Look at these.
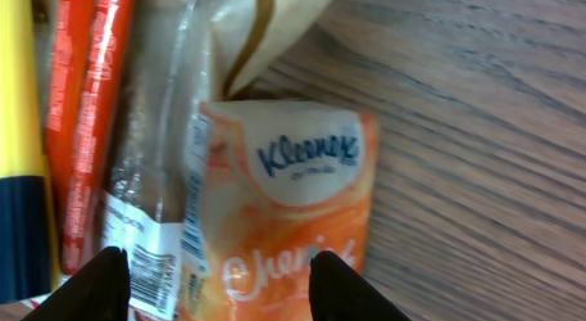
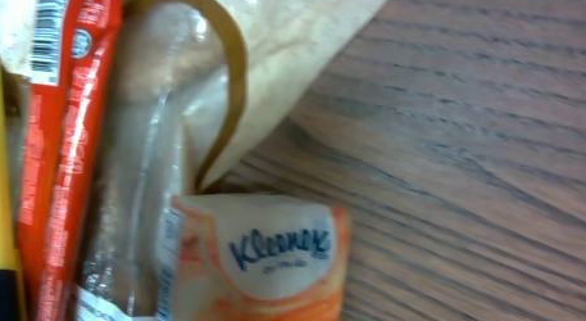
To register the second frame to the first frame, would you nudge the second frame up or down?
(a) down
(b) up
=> b
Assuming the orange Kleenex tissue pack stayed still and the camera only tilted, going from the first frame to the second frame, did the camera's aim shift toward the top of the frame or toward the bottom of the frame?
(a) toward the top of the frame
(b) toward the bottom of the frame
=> a
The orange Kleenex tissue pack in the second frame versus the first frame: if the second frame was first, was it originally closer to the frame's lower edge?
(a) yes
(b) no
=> a
